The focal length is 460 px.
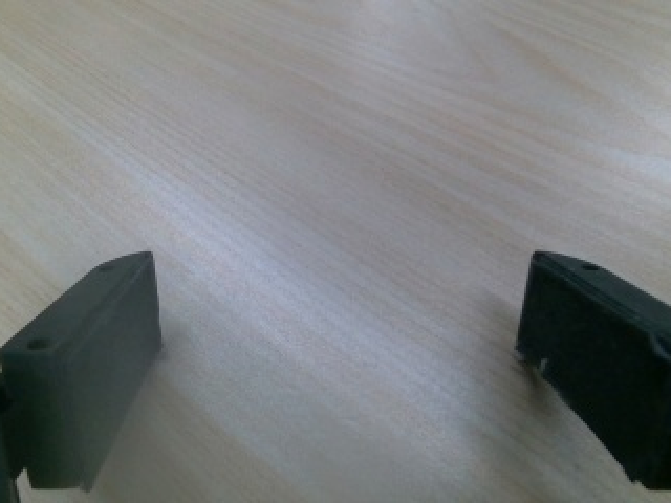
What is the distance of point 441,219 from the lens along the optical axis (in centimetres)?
12.3

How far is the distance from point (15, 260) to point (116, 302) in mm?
60

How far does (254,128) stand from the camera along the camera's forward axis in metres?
0.134

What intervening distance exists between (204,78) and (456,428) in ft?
0.403

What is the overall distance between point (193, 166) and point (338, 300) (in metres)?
0.056

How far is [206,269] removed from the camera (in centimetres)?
11.1

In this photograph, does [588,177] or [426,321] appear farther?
[588,177]

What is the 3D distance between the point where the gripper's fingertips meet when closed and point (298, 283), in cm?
0.9

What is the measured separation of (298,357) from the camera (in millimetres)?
103

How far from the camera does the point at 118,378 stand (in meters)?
0.071

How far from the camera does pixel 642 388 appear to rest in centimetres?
6.6

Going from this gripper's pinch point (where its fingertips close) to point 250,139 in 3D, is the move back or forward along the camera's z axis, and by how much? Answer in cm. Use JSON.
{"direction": "forward", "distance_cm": 1.9}

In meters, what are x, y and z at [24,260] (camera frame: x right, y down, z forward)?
(-0.079, 0.002, 0.109)

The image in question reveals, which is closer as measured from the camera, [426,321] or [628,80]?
[426,321]

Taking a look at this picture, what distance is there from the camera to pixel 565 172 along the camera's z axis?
13.3 centimetres

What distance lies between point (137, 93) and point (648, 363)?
14.3cm

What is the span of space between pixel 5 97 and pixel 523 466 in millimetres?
173

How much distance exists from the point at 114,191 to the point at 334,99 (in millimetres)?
71

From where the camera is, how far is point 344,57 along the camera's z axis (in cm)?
15.0

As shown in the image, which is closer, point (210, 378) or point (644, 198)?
point (210, 378)

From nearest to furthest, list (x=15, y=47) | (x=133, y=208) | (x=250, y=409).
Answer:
(x=250, y=409) < (x=133, y=208) < (x=15, y=47)

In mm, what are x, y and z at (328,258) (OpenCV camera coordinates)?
(-2, 2, 115)

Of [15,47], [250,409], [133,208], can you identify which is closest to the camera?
[250,409]

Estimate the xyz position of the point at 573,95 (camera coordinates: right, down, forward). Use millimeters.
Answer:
(74, -49, 148)

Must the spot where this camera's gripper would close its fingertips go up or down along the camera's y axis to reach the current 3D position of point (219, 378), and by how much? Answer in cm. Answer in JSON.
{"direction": "down", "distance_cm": 2.2}

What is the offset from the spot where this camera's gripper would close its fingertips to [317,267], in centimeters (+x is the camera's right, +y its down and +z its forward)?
(-0.4, -0.2, 0.1)

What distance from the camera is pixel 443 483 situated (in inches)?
3.67
